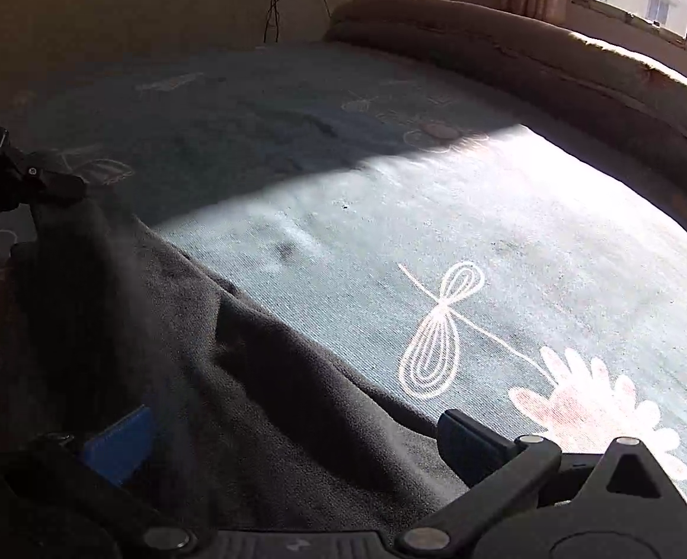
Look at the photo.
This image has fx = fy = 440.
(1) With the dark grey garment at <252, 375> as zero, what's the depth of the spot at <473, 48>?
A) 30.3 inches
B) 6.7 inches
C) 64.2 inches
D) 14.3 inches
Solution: A
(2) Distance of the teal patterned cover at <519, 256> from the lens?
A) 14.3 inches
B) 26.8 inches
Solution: A
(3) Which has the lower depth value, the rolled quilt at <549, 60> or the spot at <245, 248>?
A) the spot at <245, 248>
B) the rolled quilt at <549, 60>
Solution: A
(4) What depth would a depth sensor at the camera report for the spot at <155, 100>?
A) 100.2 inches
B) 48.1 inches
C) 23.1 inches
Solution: C
